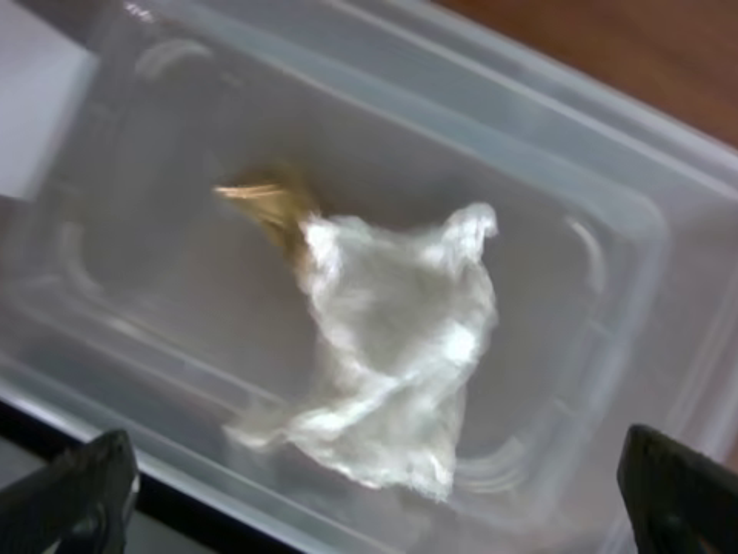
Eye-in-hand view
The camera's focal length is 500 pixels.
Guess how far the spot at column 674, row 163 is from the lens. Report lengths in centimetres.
18.6 centimetres

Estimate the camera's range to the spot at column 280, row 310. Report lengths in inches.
11.0 inches

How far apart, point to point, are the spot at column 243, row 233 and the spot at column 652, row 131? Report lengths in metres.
0.203 metres

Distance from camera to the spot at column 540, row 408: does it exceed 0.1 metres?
yes

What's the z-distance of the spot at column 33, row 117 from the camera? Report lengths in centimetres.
24.1 centimetres

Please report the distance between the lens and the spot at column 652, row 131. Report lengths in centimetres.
17.4 centimetres

